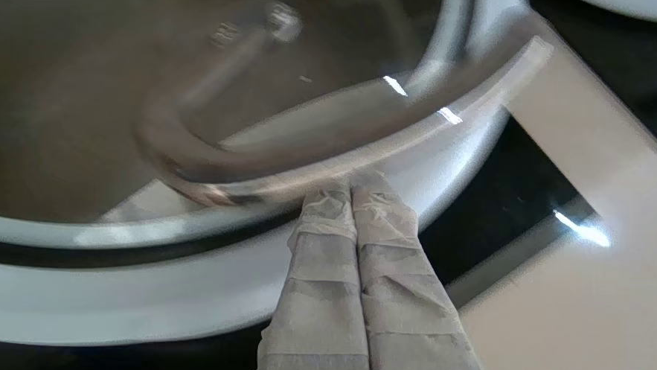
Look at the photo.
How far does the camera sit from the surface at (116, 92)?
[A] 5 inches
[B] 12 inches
[B] 12 inches
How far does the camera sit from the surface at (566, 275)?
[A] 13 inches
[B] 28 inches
[A] 13 inches
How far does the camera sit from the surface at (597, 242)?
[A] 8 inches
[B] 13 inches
[B] 13 inches
